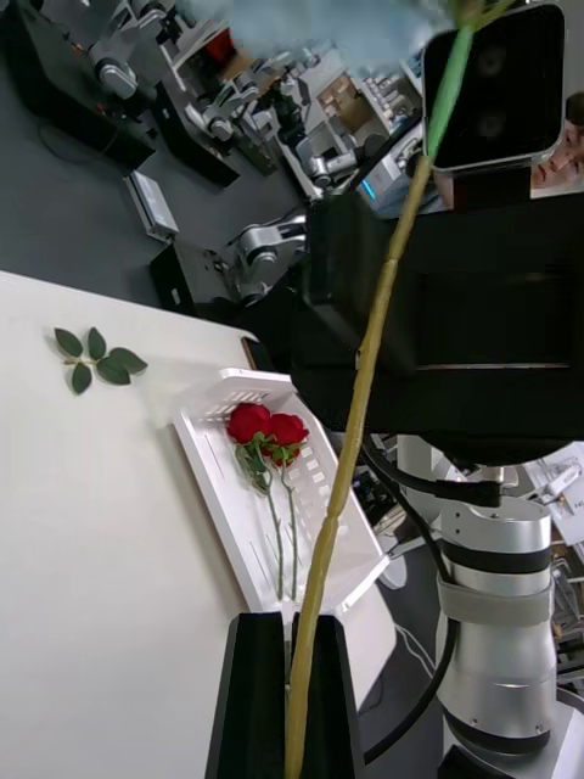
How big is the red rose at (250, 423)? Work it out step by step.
Actual span ≈ 6.8 cm
Endpoints: (228, 423), (269, 423)
Span in the image = 269 - 228 = 41 px
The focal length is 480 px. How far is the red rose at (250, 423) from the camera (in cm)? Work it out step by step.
Distance = focal length · actual span / span in the image = 480 · 6.8 / 41 = 79.6 cm
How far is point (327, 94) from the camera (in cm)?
605.6
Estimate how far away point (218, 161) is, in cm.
368.3
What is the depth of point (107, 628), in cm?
47.2
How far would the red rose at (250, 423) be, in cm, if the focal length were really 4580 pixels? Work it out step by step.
Distance = focal length · actual span / span in the image = 4580 · 6.8 / 41 = 759.6 cm
